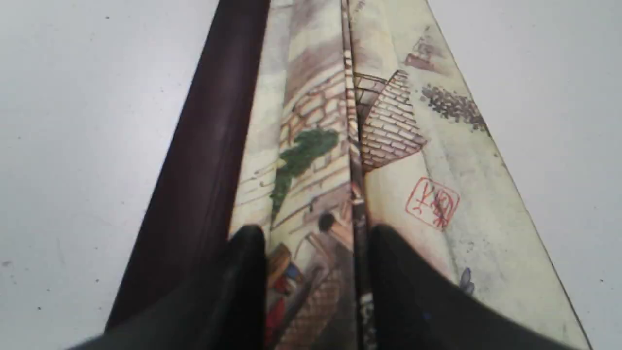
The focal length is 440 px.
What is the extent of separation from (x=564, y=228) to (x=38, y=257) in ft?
0.65

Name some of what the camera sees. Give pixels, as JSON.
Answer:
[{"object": "fan", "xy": [389, 146]}]

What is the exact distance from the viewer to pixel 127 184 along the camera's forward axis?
0.16 meters

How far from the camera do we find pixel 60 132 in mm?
162

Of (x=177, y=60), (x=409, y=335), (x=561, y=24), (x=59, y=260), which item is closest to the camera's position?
(x=409, y=335)

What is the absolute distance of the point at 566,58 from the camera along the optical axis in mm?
212

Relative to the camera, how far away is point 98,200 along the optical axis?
15.7 cm

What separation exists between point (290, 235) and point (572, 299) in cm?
13.0

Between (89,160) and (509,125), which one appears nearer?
(89,160)

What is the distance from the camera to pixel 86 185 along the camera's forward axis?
0.517 feet

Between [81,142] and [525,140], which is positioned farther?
[525,140]

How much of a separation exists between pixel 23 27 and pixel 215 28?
7.3cm

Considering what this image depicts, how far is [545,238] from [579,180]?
33 millimetres

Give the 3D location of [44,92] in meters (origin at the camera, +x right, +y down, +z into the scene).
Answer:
(-0.100, -0.022, 0.166)

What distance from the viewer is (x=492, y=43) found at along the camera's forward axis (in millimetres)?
208

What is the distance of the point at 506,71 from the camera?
204mm

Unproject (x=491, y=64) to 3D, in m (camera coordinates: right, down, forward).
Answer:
(0.083, -0.040, 0.204)

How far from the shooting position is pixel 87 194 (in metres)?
0.16
